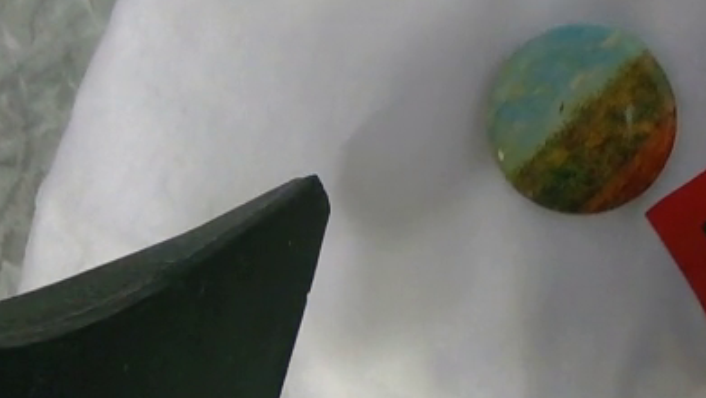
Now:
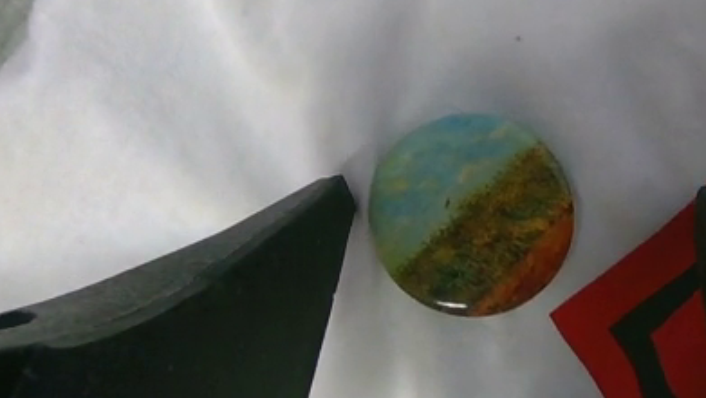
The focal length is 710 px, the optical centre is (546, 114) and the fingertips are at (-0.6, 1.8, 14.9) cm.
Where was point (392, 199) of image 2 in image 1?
[509, 105]
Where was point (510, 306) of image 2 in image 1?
[618, 203]
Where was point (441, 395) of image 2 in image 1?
[549, 286]
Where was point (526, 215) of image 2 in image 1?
[634, 119]
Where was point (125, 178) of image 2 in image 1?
[231, 79]
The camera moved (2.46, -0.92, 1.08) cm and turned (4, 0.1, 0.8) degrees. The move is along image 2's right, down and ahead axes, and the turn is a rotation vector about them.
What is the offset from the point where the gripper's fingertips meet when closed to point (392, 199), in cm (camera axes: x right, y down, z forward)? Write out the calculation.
In image 1: (509, 105)
Lens distortion: small
Without the rotation = (509, 105) rotated by (-4, -0.1, -0.8) degrees = (508, 155)
Shift in x = 508 - 392 = 116 px
Pixels from centre = 508 - 546 = -38 px
Depth = (focal length * move right - pixels from centre * move ahead) / shift = (710 * 2.46 - (-38) * 1.08) / 116 = (1746.6 - (-41.04)) / 116 = 1787.64 / 116 = 15.4 cm
Right of the camera = (x - centre x) * depth / focal length = (392 - 546) * 15.4 / 710 = -3.3 cm
Down from the camera = (y - centre y) * depth / focal length = (199 - 114) * 15.4 / 710 = 1.8 cm
From the fingertips = (right, down, depth) - fingertips = (-3.3, 1.8, 15.4) - (-0.6, 1.8, 14.9) = (-2.7, 0.0, 0.5) cm
Would closing now pinch that exact spot? maybe
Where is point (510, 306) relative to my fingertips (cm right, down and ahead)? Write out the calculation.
In image 1: (618, 203)
Lens distortion: small
Without the rotation = (618, 203) rotated by (-4, -0.1, -0.8) degrees = (619, 253)
Shift in x = 619 - 510 = 109 px
Pixels from centre = 619 - 546 = 73 px
Depth = (focal length * move right - pixels from centre * move ahead) / shift = (710 * 2.46 - 73 * 1.08) / 109 = (1746.6 - 78.84) / 109 = 1667.76 / 109 = 15.3 cm
Right of the camera = (x - centre x) * depth / focal length = (510 - 546) * 15.3 / 710 = -0.8 cm
Down from the camera = (y - centre y) * depth / focal length = (306 - 114) * 15.3 / 710 = 4.1 cm
From the fingertips = (right, down, depth) - fingertips = (-0.8, 4.1, 15.3) - (-0.6, 1.8, 14.9) = (-0.2, 2.3, 0.4) cm
Would closing now pinch that exact spot? maybe
